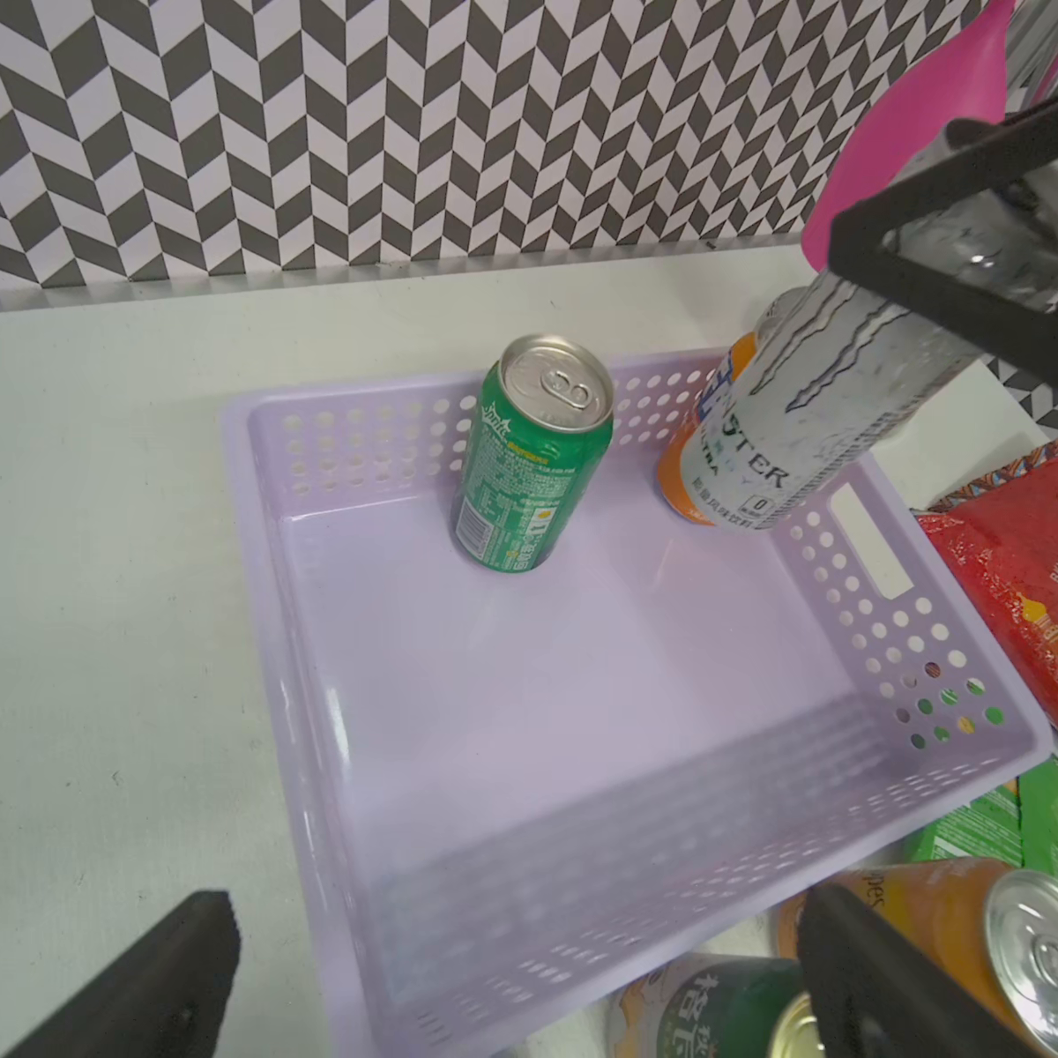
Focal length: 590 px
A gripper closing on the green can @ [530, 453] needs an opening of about 2.4 inches.
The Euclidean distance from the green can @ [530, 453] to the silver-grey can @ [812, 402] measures 4.3 inches.
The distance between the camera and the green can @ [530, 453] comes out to 10.4 inches.
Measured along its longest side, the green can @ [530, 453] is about 4.8 inches.
